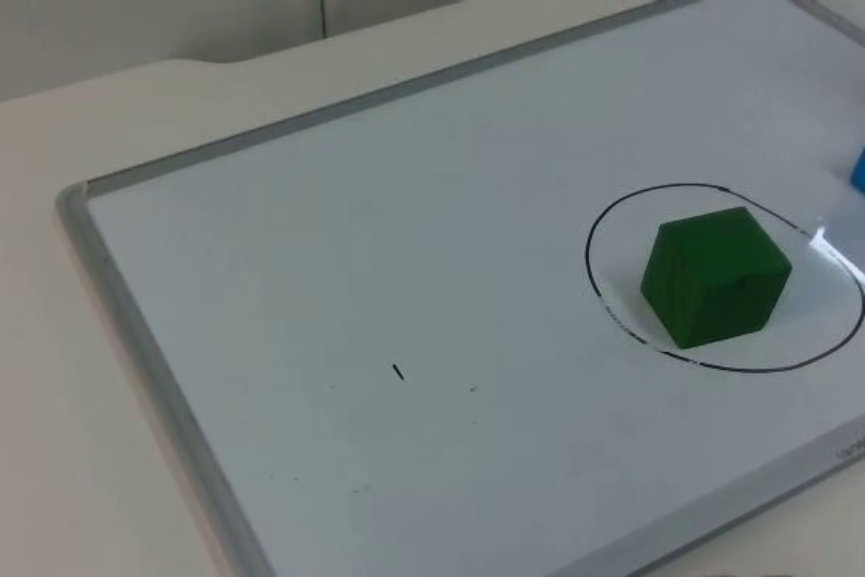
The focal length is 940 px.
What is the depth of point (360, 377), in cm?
50.6
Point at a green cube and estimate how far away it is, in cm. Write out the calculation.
Position in the image: (714, 276)
Edge pixels: (643, 294), (786, 258)
Apparent size = sqrt((786 - 643)^2 + (294 - 258)^2) = 147 px
True size: about 7.5 cm
Depth = focal length * true size / apparent size = 940 * 7.5 / 147 = 48.0 cm
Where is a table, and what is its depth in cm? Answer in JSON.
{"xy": [3, 465], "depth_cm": 47.4}
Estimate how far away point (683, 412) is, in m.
0.49
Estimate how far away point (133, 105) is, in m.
0.68
